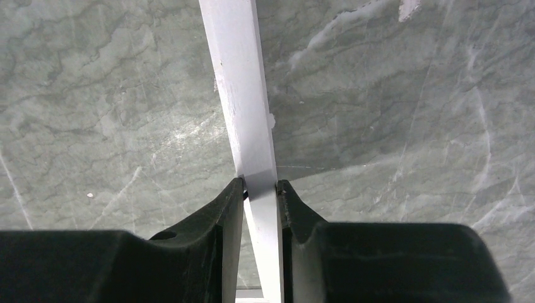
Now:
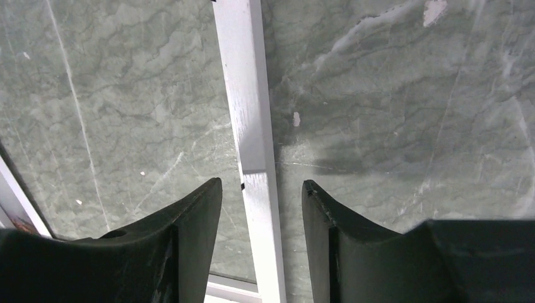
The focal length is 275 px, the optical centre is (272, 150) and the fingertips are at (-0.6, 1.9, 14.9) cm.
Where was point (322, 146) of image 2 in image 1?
[299, 146]
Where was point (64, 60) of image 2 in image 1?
out of view
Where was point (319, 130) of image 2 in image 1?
[296, 130]
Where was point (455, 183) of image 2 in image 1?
[425, 168]
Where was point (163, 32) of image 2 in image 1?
[102, 29]
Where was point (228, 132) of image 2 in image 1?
[194, 141]
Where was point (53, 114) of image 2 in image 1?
out of view
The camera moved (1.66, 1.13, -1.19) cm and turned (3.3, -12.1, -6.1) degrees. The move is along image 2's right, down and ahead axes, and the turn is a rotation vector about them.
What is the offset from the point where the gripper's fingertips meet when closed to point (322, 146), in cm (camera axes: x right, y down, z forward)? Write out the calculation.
In image 1: (299, 146)
Lens distortion: small
With the camera's turn undone = (299, 146) rotated by (-3.3, 12.1, 6.1) degrees = (359, 168)
Parallax in x = 359 − 322 = 37 px
Pixels from centre = 359 − 272 = 87 px
Depth = (focal length × move right − pixels from centre × move ahead) ÷ parallax = (275 × 1.66 − 87 × (-1.19)) ÷ 37 = (456.5 − (-103.53)) ÷ 37 = 560.03 ÷ 37 = 15.1 cm
Right of the camera = (x − centre x) × depth ÷ focal length = (322 − 272) × 15.1 ÷ 275 = 2.7 cm
Down from the camera = (y − centre y) × depth ÷ focal length = (146 − 150) × 15.1 ÷ 275 = -0.2 cm
From the fingertips = (right, down, depth) − fingertips = (2.7, -0.2, 15.1) − (-0.6, 1.9, 14.9) = (3.3, -2.1, 0.2) cm
Between the fingers? no
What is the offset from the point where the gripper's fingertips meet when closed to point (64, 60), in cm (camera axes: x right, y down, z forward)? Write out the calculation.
In image 1: out of view, so can't triangulate
Depth by eye ≈ 17.5 cm
Right of the camera ≈ -13.4 cm
Down from the camera ≈ -5.8 cm
From the fingertips = (right, down, depth) − fingertips = (-13.4, -5.8, 17.5) − (-0.6, 1.9, 14.9) = (-12.8, -7.7, 2.6) cm
Between the fingers? no
